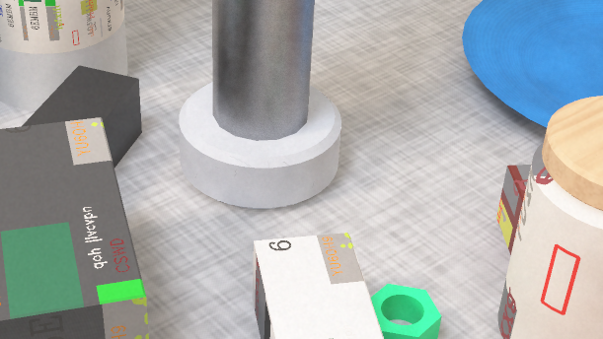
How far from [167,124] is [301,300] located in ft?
0.670

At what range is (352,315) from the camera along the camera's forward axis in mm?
465

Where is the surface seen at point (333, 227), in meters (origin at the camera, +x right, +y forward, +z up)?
(0.017, 0.573, -0.031)

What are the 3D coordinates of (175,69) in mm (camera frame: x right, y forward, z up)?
(-80, 688, 64)

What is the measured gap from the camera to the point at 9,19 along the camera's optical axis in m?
0.609

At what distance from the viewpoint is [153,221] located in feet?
1.870

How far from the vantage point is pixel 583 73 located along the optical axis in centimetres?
70.2

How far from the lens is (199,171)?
0.578 meters

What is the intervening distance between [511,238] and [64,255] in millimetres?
240

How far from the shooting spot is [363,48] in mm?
720

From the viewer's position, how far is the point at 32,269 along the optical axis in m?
0.424

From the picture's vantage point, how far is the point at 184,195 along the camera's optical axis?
588 millimetres

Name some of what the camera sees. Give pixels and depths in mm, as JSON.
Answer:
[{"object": "box", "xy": [51, 284], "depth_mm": 418}, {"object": "nut", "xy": [412, 312], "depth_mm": 514}]
